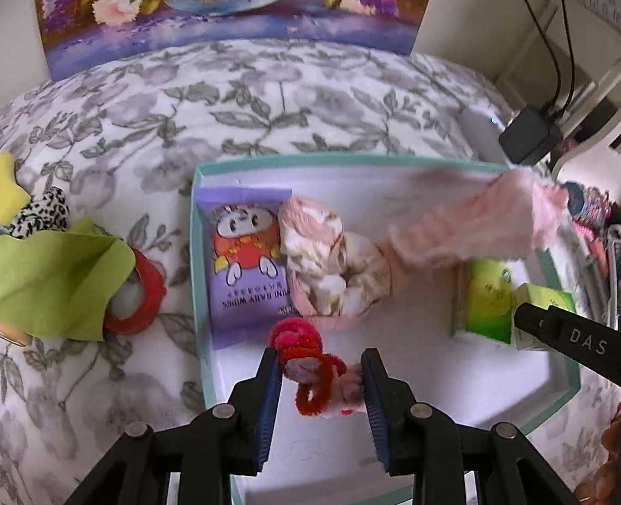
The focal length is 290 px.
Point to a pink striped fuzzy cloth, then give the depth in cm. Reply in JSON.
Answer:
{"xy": [475, 221], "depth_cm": 17.6}

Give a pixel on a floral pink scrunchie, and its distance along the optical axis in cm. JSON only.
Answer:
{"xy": [333, 260], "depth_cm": 16.1}

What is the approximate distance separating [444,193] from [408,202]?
0.04 m

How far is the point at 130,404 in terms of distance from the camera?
142 mm

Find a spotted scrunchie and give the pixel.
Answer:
(42,212)

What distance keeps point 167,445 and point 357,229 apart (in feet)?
0.61

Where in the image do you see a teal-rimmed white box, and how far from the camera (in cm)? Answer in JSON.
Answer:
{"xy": [199, 260], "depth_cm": 16.3}

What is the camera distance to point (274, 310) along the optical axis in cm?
16.6

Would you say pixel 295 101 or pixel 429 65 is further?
pixel 429 65

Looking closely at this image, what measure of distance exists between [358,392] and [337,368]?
0.01 metres

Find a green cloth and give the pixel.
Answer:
[50,279]

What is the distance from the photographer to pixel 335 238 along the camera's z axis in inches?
6.46

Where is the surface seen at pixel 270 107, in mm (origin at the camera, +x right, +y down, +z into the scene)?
(-41, -145, 264)

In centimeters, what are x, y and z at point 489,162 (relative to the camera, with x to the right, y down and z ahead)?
(20.5, -11.0, 28.0)

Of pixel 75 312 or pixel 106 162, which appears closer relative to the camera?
pixel 75 312

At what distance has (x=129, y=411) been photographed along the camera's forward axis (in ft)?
0.46

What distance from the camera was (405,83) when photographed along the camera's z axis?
0.33 metres

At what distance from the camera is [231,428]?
6.6cm

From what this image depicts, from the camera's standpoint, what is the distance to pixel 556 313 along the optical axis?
0.397 feet

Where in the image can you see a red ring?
(148, 301)

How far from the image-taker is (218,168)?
0.19 metres

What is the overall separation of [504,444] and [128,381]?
0.654ft

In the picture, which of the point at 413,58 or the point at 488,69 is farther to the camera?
the point at 488,69
